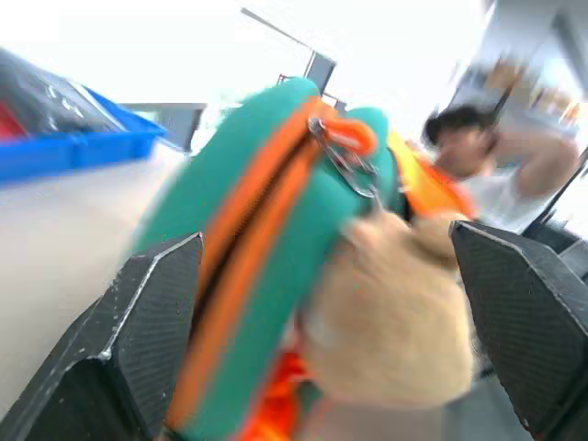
> Is it the case that the spot at pixel <560, 408> is closer to the camera than the spot at pixel <530, 168>?
Yes
> Between the spot at pixel <534, 160> and the spot at pixel <124, 287>, which is further from where the shot was taken?
The spot at pixel <534, 160>
> The spot at pixel <522, 356> from the spot at pixel <371, 171>, distance?
Approximately 10.4 cm
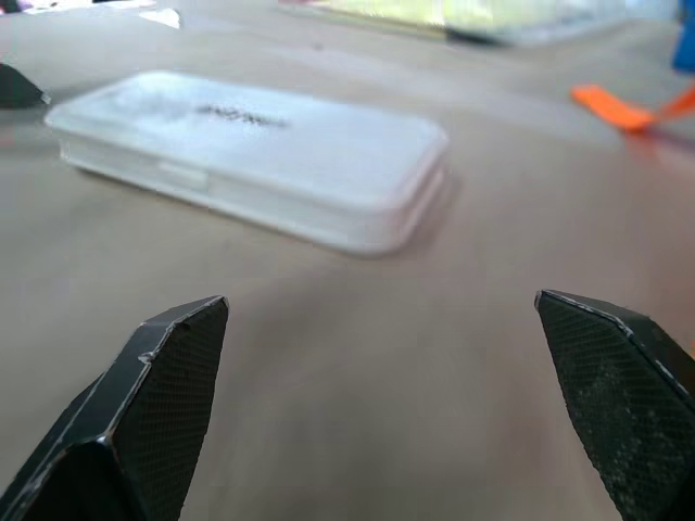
> Is it the case that the spot at pixel <297, 270> is closer to the camera than the spot at pixel <187, 119>?
Yes
> Between the spot at pixel <484, 477> and the spot at pixel <429, 272>, which is further from where the shot was taken?
The spot at pixel <429, 272>
> The spot at pixel <65, 129> from the spot at pixel <297, 270>, distance?
Approximately 13.6 cm
